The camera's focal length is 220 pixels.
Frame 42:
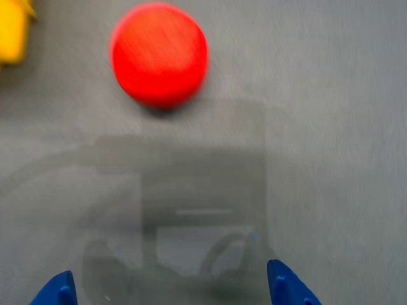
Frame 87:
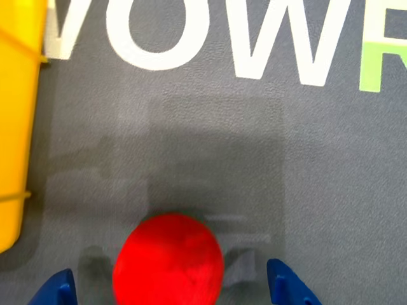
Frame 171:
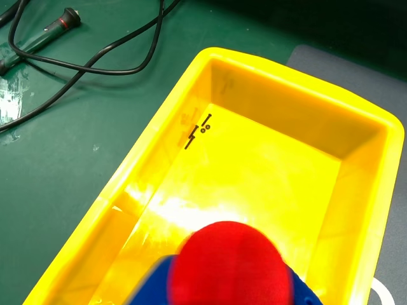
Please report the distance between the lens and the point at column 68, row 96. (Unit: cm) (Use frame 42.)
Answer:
around 12.7 centimetres
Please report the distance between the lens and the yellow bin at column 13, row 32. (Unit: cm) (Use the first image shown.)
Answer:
around 11.3 centimetres
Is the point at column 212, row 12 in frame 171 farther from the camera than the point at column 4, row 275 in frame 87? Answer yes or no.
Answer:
yes
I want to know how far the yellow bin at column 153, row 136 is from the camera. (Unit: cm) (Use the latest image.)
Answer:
around 14.6 centimetres
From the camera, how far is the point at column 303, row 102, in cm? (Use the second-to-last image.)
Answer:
around 11.7 centimetres
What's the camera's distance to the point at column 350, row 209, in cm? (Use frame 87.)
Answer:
around 11.6 centimetres
